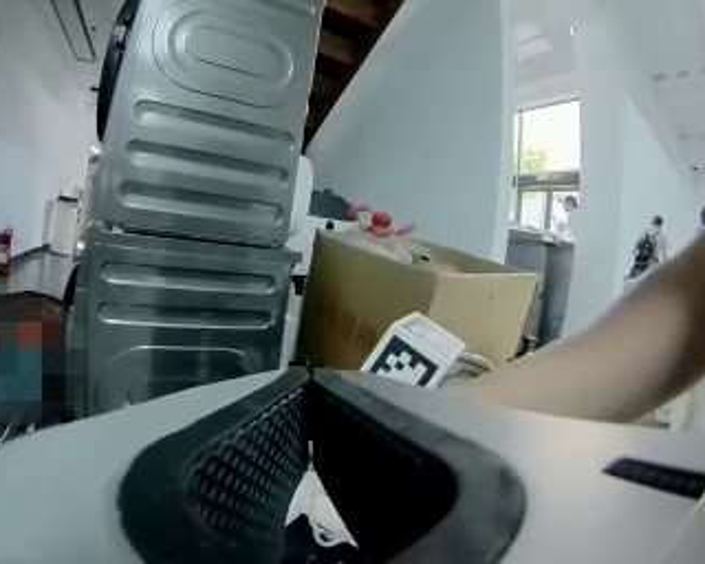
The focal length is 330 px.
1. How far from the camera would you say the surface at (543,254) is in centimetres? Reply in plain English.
About 168.2cm.
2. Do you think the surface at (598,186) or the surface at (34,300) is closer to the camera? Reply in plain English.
That's the surface at (34,300).
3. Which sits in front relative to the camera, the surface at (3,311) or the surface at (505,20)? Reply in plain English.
That's the surface at (3,311).
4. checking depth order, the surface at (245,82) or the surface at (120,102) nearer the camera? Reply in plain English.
The surface at (120,102) is closest.
